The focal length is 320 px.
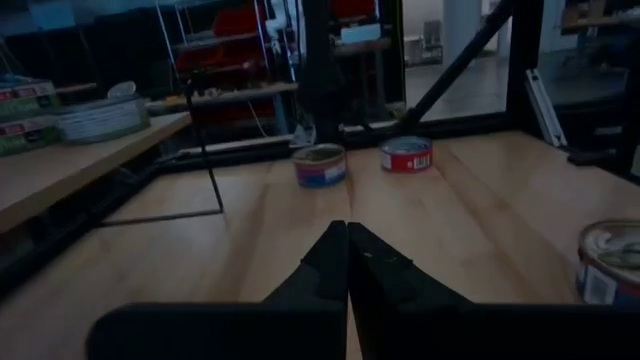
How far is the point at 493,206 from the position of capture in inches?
14.85

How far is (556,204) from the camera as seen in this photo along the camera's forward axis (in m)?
0.363

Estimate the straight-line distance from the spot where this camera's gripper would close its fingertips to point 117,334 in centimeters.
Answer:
8.1

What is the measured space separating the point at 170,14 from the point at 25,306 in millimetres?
3936

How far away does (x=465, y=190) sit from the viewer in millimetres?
423

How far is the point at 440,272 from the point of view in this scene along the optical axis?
0.290 meters

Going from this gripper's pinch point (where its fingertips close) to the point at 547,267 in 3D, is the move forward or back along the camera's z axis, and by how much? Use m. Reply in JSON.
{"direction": "forward", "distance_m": 0.167}

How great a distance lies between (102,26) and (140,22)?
1.307 feet

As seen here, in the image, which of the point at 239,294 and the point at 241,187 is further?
the point at 241,187

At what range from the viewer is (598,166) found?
431 mm

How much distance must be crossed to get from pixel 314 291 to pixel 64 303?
0.384 meters

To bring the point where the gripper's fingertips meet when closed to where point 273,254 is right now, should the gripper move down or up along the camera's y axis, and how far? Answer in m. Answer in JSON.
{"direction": "down", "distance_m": 0.059}

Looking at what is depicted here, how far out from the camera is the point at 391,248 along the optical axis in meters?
0.084

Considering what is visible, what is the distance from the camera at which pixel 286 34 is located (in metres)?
2.344

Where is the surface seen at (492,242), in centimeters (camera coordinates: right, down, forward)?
(16.8, 5.9, 31.8)

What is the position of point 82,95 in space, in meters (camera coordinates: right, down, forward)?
(-2.472, -0.905, 3.310)

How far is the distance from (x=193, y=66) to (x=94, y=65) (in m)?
1.115

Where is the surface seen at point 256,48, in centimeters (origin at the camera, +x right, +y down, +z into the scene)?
(-68.3, -140.5, 337.1)

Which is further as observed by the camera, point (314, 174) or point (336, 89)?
point (336, 89)

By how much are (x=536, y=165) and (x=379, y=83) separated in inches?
107.97

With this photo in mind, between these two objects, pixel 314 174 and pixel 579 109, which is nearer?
pixel 314 174

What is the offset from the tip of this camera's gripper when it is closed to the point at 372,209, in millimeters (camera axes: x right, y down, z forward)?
(54, 15, 303)

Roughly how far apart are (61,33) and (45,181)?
4.393 meters

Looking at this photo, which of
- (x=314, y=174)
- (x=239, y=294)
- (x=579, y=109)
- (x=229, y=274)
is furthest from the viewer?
(x=579, y=109)

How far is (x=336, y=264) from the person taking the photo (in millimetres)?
74

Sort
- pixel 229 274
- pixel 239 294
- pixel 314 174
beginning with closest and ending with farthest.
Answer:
1. pixel 239 294
2. pixel 229 274
3. pixel 314 174

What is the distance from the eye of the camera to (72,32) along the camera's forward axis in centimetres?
340.5
